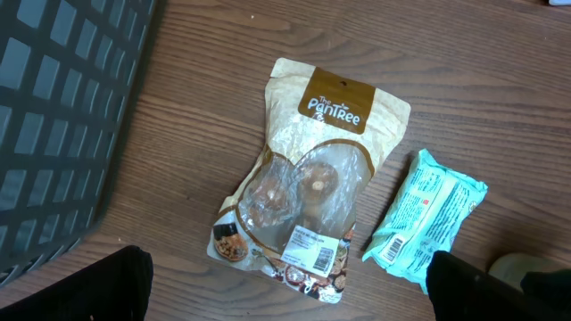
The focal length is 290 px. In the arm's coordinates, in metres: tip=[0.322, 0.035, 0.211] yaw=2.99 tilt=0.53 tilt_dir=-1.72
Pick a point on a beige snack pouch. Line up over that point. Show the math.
Beige snack pouch: pixel (282, 233)
Going straight down, the gripper lands at: (286, 210)
Offset right in the image ≈ -0.004 m
Offset up in the image ≈ -0.022 m
Image right, in the arm's axes = (cos(yaw), sin(yaw)) = (cos(2.99), sin(2.99)) = (-0.989, 0.151)
Image up, in the arm's axes = (-sin(yaw), cos(yaw)) = (-0.151, -0.989)
Move = offset right × image right + offset up × image up = -0.004 × (-0.989, 0.151) + (-0.022) × (-0.151, -0.989) = (0.007, 0.021) m
New position = tip + move = (0.322, 0.035) + (0.007, 0.021) = (0.329, 0.056) m
Length of the move = √(0.007² + 0.021²) = 0.022 m
Lined up to begin with (within 0.02 m)? 0.022 ≥ 0.02, so no
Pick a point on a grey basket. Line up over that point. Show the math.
Grey basket: pixel (74, 45)
Going straight down, the gripper lands at: (286, 210)
Offset right in the image ≈ -0.142 m
Offset up in the image ≈ 0.116 m
Image right, in the arm's axes = (cos(yaw), sin(yaw)) = (cos(2.99), sin(2.99)) = (-0.989, 0.151)
Image up, in the arm's axes = (-sin(yaw), cos(yaw)) = (-0.151, -0.989)
Move = offset right × image right + offset up × image up = -0.142 × (-0.989, 0.151) + 0.116 × (-0.151, -0.989) = (0.123, -0.136) m
New position = tip + move = (0.322, 0.035) + (0.123, -0.136) = (0.445, -0.101) m
Length of the move = √(0.123² + (-0.136)²) = 0.183 m
Lined up to begin with (within 0.02 m)? 0.183 ≥ 0.02, so no
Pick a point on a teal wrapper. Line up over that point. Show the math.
Teal wrapper: pixel (441, 194)
Going straight down, the gripper lands at: (286, 210)
Offset right in the image ≈ 0.151 m
Offset up in the image ≈ 0.016 m
Image right, in the arm's axes = (cos(yaw), sin(yaw)) = (cos(2.99), sin(2.99)) = (-0.989, 0.151)
Image up, in the arm's axes = (-sin(yaw), cos(yaw)) = (-0.151, -0.989)
Move = offset right × image right + offset up × image up = 0.151 × (-0.989, 0.151) + 0.016 × (-0.151, -0.989) = (-0.152, 0.007) m
New position = tip + move = (0.322, 0.035) + (-0.152, 0.007) = (0.170, 0.042) m
Length of the move = √((-0.152)² + 0.007²) = 0.152 m
Lined up to begin with (within 0.02 m)? 0.152 ≥ 0.02, so no
